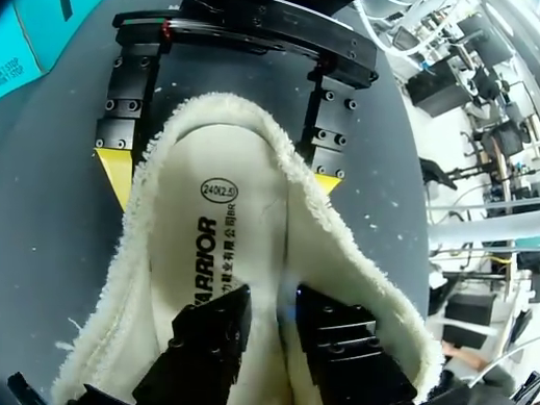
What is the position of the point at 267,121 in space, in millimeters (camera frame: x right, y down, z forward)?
(-1, -36, 94)

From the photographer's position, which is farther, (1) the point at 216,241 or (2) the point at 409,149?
(2) the point at 409,149

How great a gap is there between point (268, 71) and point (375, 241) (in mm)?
168

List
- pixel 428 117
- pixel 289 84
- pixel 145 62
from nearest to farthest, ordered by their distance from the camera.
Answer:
pixel 145 62
pixel 289 84
pixel 428 117

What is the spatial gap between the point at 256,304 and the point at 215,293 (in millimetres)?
21

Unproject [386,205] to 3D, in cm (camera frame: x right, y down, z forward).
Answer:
(10.8, 0.2, 18.4)

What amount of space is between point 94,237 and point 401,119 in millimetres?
323

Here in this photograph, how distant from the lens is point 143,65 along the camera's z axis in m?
0.070

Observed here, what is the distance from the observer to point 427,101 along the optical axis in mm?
1468

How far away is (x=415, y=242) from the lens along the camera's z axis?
0.649 ft

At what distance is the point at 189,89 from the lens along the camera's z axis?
0.430ft

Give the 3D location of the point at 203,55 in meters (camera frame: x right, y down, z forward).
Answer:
(-0.052, -0.115, 0.138)

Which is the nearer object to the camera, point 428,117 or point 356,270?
point 356,270

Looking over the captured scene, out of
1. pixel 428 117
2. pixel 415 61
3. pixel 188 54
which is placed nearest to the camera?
pixel 188 54

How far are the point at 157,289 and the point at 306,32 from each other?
13.8 centimetres

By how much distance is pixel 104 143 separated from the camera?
0.074 meters

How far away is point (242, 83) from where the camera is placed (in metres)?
0.147

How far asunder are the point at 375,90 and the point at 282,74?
12.9cm

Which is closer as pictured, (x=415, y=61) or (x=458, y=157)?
(x=415, y=61)

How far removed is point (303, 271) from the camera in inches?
3.89

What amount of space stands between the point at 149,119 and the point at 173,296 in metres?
0.106

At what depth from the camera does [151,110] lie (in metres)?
0.119

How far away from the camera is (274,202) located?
4.14 inches
